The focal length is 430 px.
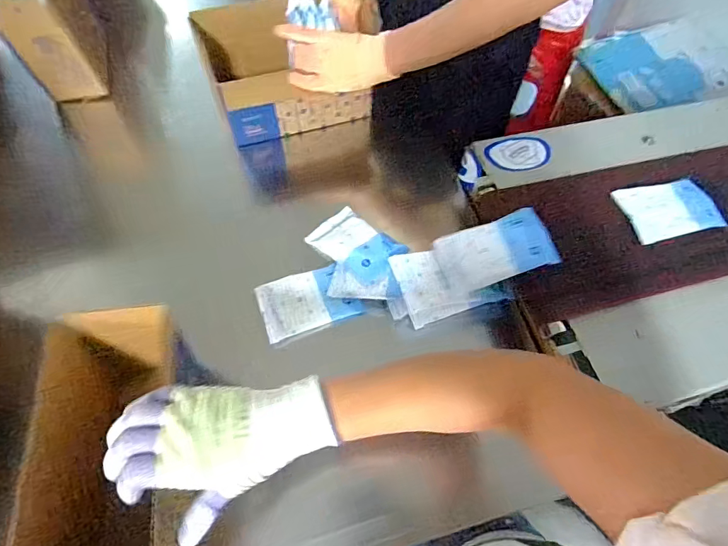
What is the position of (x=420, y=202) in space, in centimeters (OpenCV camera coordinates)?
(12.4, -14.9, 92.2)

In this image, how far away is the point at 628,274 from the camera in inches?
22.93

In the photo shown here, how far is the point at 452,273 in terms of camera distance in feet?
1.79

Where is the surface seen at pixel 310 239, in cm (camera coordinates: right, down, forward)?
(-7.8, -4.8, 63.6)

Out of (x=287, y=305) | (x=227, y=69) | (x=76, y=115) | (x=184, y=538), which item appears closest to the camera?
(x=184, y=538)

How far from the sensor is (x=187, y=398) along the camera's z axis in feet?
1.09

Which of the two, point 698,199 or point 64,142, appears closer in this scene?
point 698,199

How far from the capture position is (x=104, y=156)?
80.1cm

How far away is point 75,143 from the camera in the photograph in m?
0.78

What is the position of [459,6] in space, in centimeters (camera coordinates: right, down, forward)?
(11.8, -32.4, 53.2)

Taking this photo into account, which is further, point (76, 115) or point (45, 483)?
point (76, 115)

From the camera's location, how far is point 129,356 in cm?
44.1

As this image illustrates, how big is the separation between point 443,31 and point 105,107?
0.60m

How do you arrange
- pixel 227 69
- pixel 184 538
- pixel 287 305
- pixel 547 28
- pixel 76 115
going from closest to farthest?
pixel 184 538
pixel 287 305
pixel 227 69
pixel 76 115
pixel 547 28

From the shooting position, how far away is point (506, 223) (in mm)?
542

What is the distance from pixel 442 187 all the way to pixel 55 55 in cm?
69.7

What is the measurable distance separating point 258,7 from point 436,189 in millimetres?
447

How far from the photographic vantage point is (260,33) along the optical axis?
673mm

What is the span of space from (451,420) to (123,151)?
768 mm

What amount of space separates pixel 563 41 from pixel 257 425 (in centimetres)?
143.3

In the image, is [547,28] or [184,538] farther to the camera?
[547,28]

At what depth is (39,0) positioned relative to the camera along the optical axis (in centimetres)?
63.9

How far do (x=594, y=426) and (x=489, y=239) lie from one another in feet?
1.00
